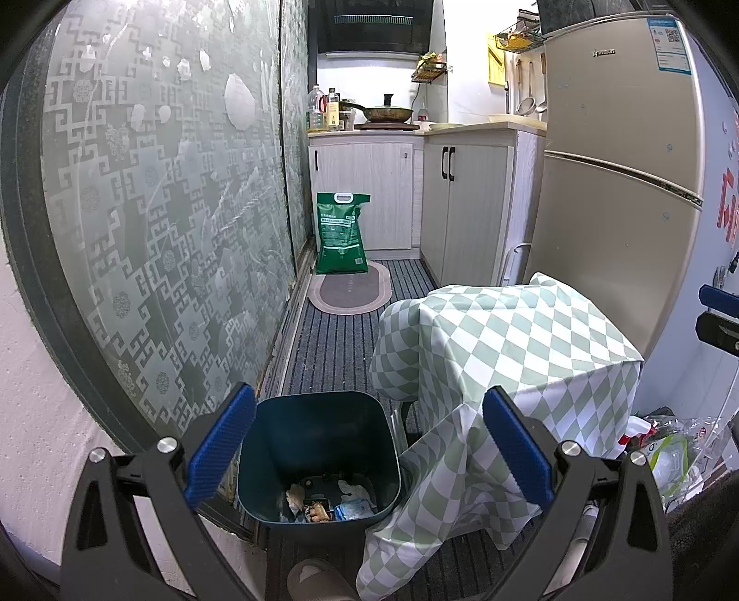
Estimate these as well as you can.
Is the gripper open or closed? The gripper is open, with its two blue-padded fingers spread wide apart.
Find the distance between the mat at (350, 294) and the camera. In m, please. 1.297 metres
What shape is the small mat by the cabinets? Oblong with rounded ends
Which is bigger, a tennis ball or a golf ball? A tennis ball is bigger than a golf ball.
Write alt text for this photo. A gripper with blue pads reaches toward an open bin in a narrow kitchen with a fridge, pale cabinets and a cloth-covered table.
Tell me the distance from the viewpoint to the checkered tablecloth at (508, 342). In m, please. 0.297 metres
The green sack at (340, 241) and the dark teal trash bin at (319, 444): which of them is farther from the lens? The green sack
